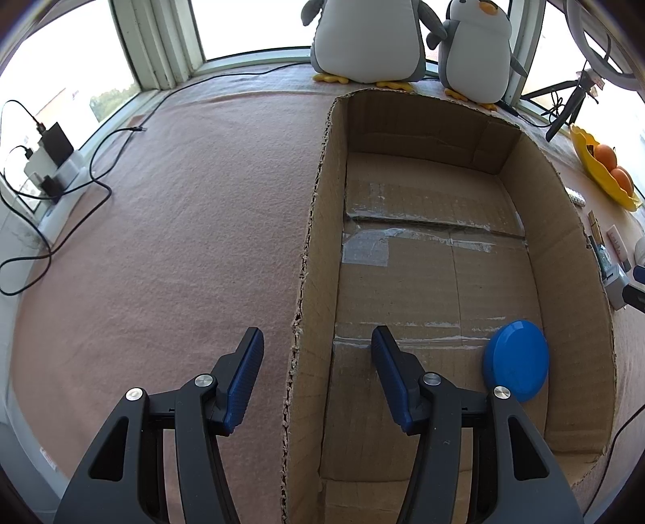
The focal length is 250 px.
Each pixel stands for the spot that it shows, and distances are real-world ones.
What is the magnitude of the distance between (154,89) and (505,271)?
2.203ft

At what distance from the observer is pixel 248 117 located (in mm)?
251

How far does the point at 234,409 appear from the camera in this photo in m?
0.070

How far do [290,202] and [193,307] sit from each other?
4.00 inches

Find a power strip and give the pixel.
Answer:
(53, 161)

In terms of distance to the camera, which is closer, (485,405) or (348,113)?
(485,405)

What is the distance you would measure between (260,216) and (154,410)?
144 mm

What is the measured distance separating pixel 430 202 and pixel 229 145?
20.0cm

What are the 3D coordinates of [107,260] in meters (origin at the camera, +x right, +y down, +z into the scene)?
(-0.193, -0.007, 0.169)

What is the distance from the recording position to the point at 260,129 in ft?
0.767

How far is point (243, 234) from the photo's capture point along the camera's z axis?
170mm

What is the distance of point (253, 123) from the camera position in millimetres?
242

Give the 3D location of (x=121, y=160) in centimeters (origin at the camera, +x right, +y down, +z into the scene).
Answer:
(-27.5, -15.3, 24.7)

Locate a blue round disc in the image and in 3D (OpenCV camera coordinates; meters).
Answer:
(518, 359), at (0.112, 0.050, 0.096)

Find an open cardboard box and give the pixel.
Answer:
[560, 226]

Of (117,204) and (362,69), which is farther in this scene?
(362,69)

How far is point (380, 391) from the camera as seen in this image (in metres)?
0.113

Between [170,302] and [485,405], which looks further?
[170,302]

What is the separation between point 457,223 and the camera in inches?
6.28

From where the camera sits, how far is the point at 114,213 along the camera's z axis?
196 millimetres
